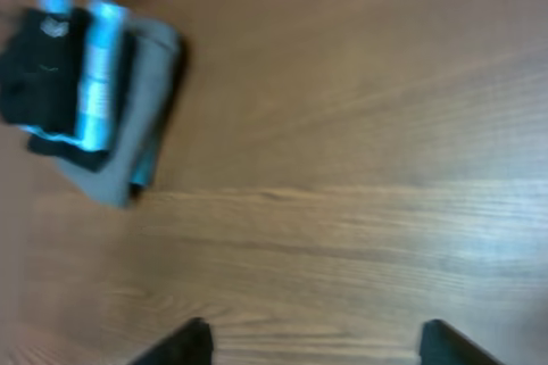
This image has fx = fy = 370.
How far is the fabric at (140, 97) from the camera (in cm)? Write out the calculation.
Actual size ≈ 30.0 cm
Endpoints: (88, 195), (176, 32)
Apparent size = √((176 − 88)² + (195 − 32)²) = 185 px
Depth = focal length × actual size / apparent size = 370 × 30.0 / 185 = 60.0 cm
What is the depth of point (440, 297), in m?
0.363
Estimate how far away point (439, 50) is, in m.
0.392
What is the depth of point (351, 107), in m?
0.440
